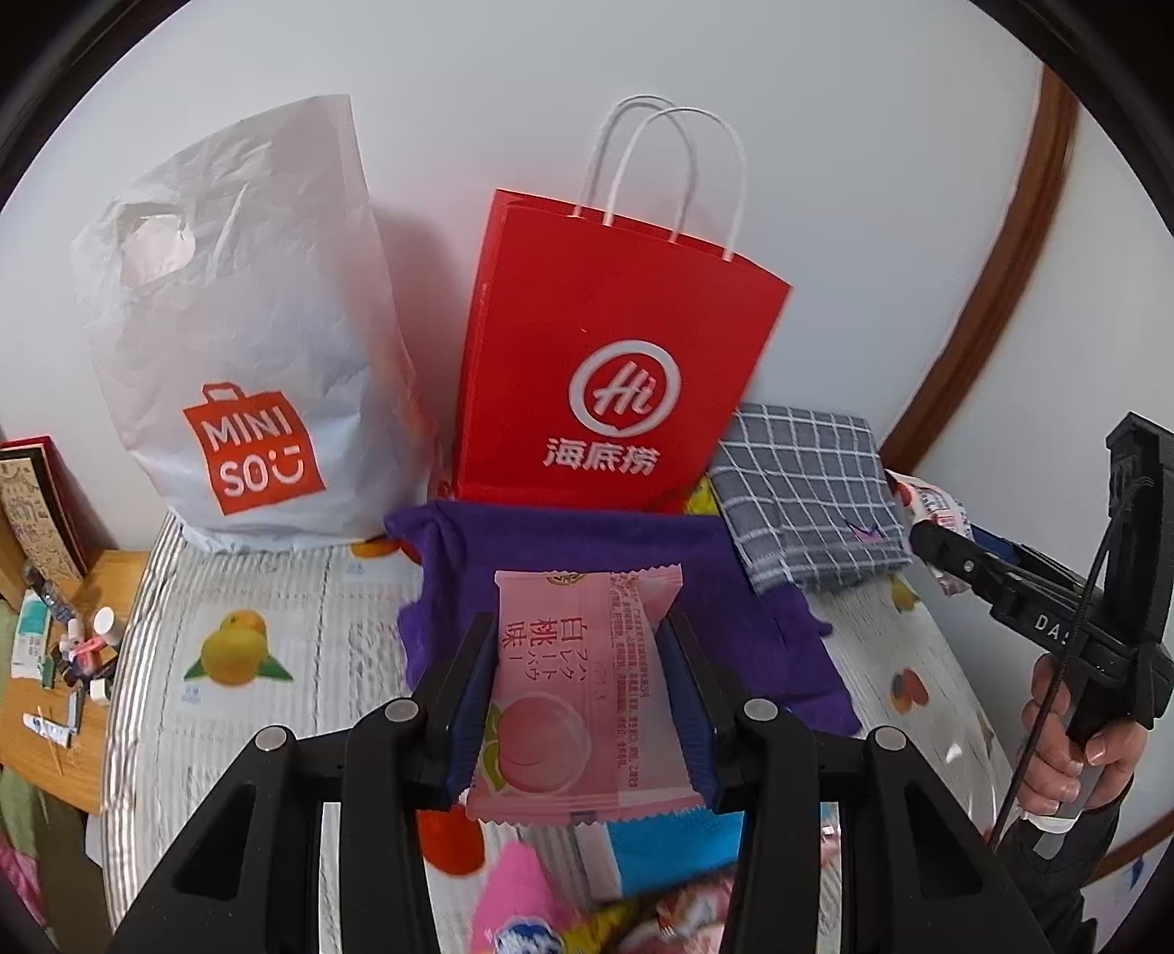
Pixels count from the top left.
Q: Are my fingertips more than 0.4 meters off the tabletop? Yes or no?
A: No.
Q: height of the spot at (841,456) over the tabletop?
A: 0.084 meters.
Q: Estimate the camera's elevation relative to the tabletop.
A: 0.294 meters.
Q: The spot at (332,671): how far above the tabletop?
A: 0.000 meters.
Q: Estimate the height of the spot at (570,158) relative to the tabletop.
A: 0.310 meters.
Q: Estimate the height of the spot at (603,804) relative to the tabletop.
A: 0.187 meters.
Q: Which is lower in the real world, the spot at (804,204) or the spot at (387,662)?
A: The spot at (387,662).
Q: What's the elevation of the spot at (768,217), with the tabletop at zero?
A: 0.320 meters.
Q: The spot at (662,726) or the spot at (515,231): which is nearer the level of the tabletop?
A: The spot at (662,726).
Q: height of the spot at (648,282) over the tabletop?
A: 0.238 meters.
